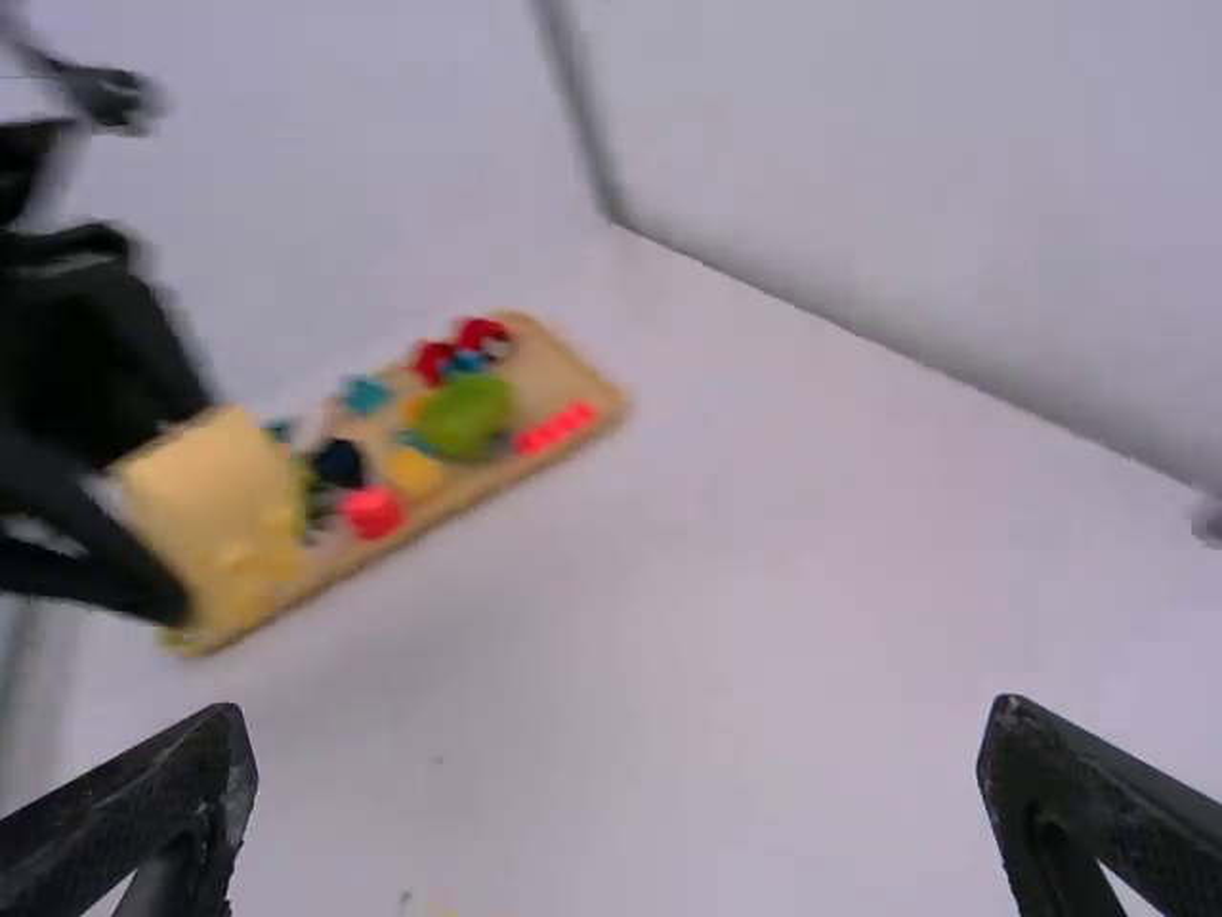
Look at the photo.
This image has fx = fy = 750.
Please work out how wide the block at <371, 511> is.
0.038 meters

